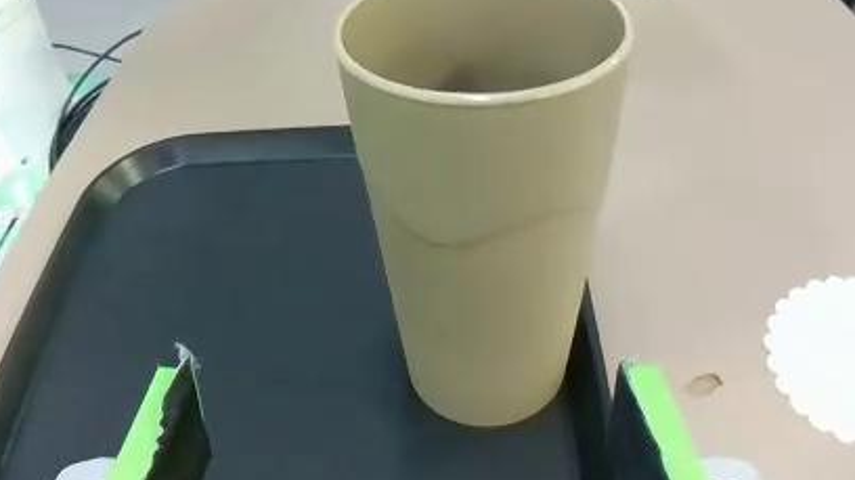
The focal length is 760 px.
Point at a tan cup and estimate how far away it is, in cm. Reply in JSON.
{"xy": [447, 36], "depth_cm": 25.3}
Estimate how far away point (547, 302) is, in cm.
23.8
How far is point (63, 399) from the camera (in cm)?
30.8
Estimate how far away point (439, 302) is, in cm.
23.4
